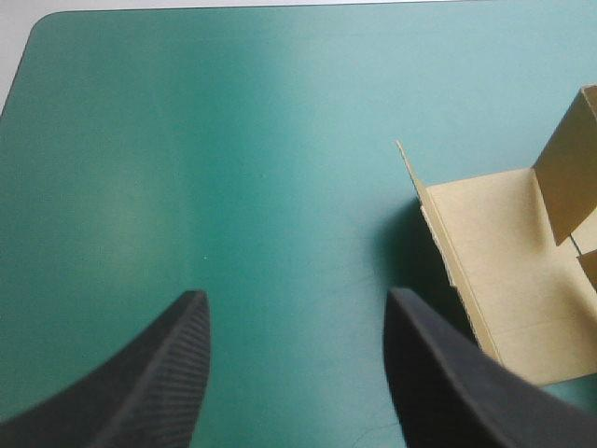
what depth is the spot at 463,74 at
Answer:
485 mm
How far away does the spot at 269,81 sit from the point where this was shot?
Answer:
476 mm
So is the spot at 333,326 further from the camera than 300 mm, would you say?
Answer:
yes
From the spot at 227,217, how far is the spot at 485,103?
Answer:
282 mm
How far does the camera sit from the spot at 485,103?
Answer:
467 mm
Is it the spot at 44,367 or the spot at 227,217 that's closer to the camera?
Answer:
the spot at 44,367
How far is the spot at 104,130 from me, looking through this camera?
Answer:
442 mm
